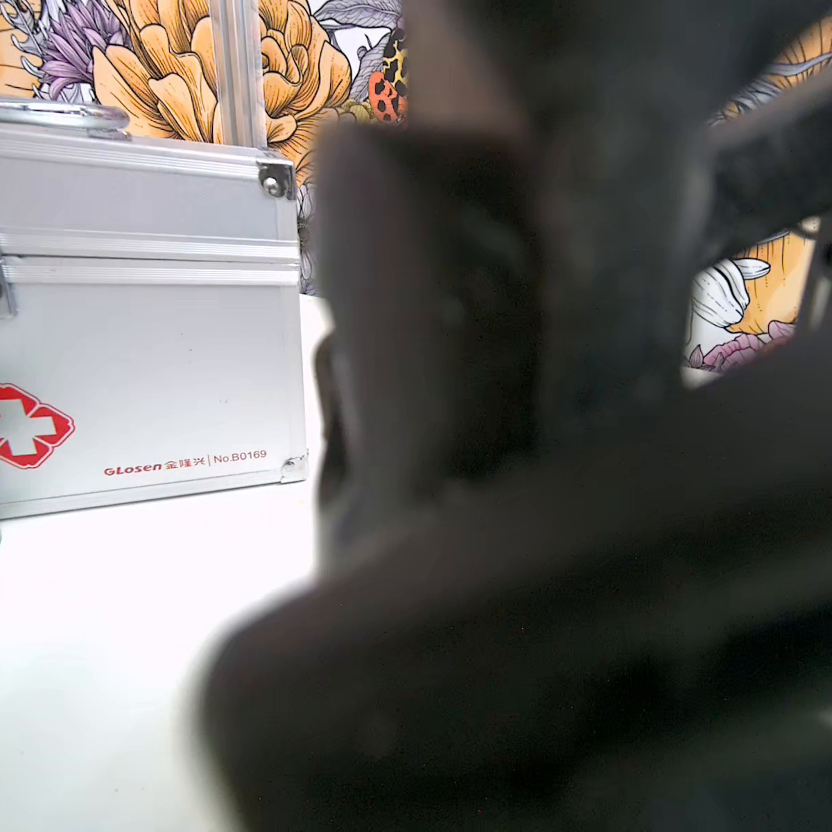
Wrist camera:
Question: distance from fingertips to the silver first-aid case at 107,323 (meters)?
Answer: 0.217

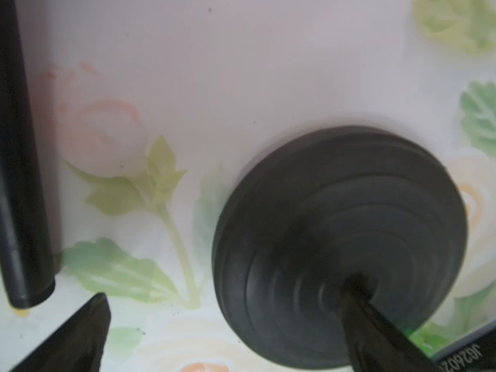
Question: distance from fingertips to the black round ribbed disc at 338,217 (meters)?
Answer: 0.052

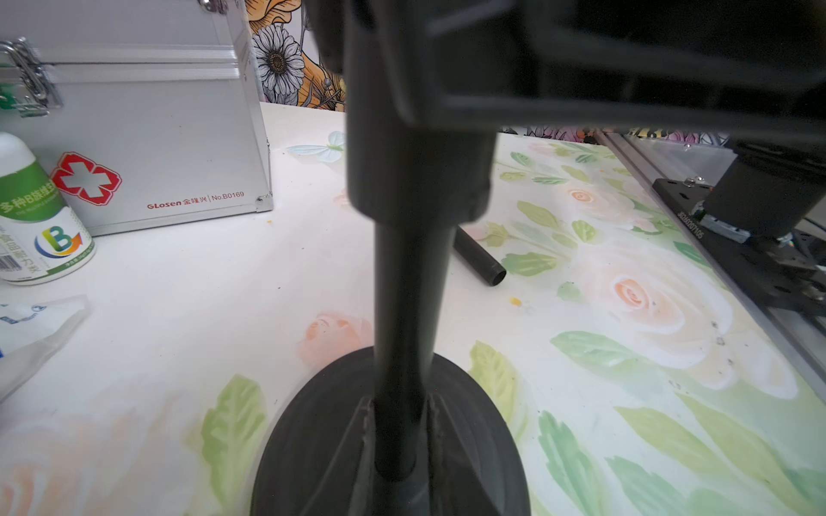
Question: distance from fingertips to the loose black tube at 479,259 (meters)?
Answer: 0.155

